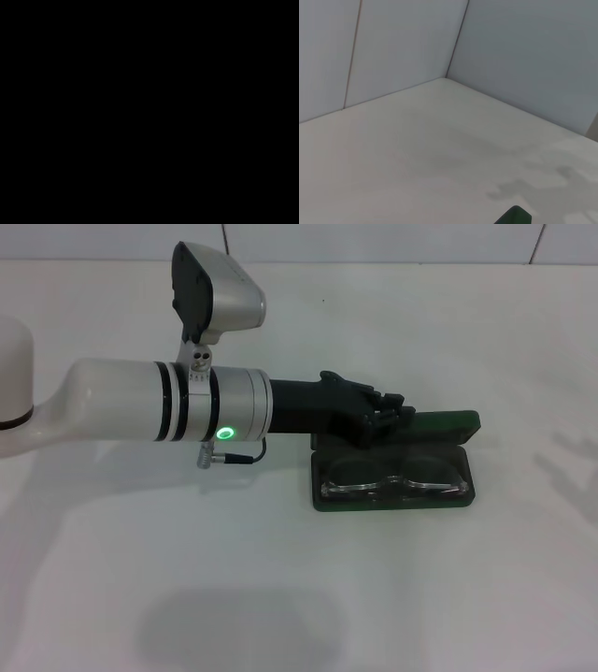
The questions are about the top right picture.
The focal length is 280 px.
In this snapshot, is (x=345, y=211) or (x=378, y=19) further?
(x=378, y=19)

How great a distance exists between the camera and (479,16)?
699mm

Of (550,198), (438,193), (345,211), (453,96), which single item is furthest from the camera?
(453,96)

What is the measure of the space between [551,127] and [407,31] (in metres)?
0.389

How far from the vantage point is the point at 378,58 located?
0.482m

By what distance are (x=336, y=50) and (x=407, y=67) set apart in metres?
0.207

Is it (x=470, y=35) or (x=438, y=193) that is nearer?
(x=438, y=193)

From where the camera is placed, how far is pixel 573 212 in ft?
1.222

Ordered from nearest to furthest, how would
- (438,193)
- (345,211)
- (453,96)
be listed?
(345,211)
(438,193)
(453,96)

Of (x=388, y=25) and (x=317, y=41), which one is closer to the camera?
(x=317, y=41)

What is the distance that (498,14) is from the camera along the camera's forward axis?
684 mm

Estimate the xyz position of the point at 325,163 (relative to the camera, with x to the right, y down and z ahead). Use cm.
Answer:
(-13.4, 5.7, 32.0)

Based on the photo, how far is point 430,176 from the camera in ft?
1.164

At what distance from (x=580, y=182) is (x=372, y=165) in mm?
325

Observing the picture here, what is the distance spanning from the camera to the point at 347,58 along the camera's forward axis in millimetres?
416

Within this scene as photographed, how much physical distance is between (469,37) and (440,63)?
0.099 meters

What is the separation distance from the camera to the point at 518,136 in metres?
0.555

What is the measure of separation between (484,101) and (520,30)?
18.7 centimetres

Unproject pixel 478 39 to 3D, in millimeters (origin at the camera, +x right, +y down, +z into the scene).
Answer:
(84, -187, 718)

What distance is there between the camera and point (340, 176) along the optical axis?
0.308 m

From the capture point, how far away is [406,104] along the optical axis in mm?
537

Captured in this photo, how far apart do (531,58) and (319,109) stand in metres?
0.495

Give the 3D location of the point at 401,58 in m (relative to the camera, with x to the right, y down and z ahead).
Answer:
(-0.083, -0.106, 0.547)
